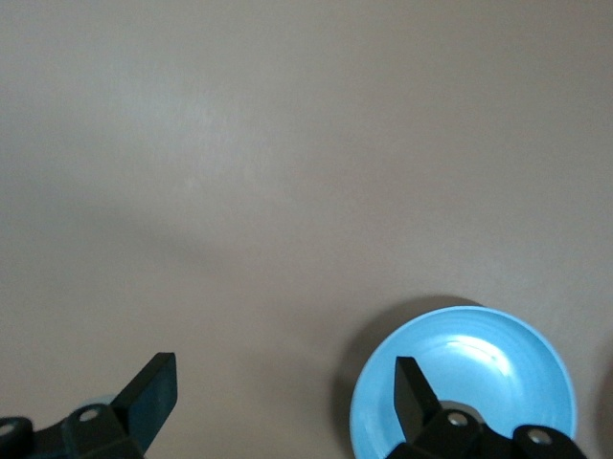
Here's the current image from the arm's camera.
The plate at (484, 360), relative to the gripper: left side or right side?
right
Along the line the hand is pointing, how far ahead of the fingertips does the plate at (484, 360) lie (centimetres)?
around 17.0 centimetres
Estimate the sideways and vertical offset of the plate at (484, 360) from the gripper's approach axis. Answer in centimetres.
right: 17.1 centimetres / down: 7.0 centimetres
